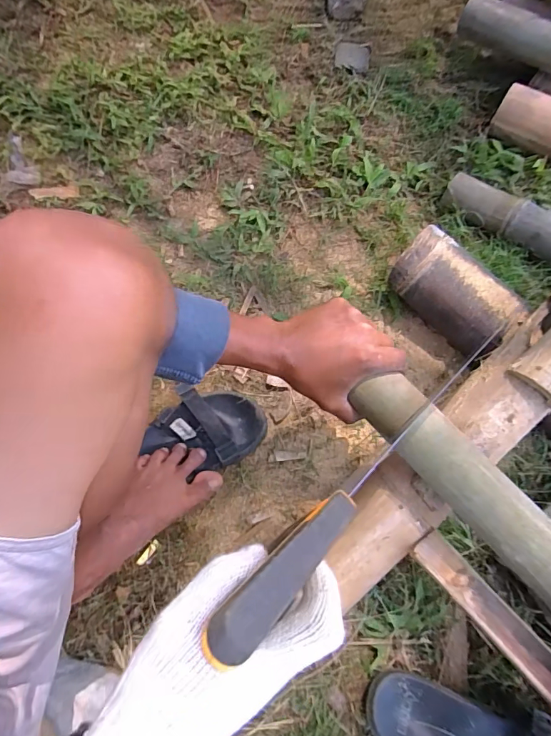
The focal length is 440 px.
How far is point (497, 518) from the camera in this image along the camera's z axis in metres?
0.400

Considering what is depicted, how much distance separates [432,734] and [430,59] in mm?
1052

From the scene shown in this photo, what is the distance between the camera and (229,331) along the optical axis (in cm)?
40.2

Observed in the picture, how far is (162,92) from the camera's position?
79.5cm

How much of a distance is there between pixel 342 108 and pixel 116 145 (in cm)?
40.8

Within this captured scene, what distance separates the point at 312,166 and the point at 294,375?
18.87 inches

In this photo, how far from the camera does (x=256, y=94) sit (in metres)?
0.799

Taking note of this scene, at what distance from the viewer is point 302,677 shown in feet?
1.800

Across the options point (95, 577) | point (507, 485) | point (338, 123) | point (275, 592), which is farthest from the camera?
point (338, 123)

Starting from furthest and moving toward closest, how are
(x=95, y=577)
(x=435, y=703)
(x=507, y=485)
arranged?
(x=435, y=703), (x=95, y=577), (x=507, y=485)

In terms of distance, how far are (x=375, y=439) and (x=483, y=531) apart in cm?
22.3

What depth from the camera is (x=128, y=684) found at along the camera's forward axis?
23.7 cm

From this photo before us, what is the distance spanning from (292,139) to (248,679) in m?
0.780

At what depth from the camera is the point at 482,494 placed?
1.327 feet

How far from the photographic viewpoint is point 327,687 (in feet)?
1.805

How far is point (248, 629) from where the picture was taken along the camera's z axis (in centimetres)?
22.9

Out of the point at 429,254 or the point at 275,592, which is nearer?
the point at 275,592

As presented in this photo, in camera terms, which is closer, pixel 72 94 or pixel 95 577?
pixel 95 577

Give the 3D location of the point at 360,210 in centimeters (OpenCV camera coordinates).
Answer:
(14.5, -26.7, 74.9)

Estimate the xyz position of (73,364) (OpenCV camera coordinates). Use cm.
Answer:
(-10.0, -0.2, 21.9)

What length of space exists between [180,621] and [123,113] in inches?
32.85

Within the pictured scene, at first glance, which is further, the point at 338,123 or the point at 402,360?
the point at 338,123

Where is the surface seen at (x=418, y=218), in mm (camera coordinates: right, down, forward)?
(241, -252, 742)
